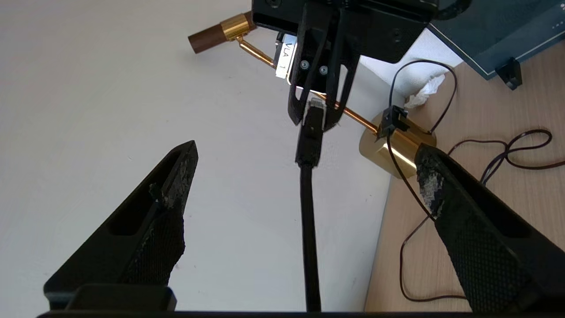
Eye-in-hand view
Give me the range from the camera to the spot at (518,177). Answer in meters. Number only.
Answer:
0.393
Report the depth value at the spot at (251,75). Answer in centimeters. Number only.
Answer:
60.3
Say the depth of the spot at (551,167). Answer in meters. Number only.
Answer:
0.364
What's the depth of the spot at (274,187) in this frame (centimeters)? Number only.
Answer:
52.5
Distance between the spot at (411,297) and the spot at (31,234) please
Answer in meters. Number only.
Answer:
0.542
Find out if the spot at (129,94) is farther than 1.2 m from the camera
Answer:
no
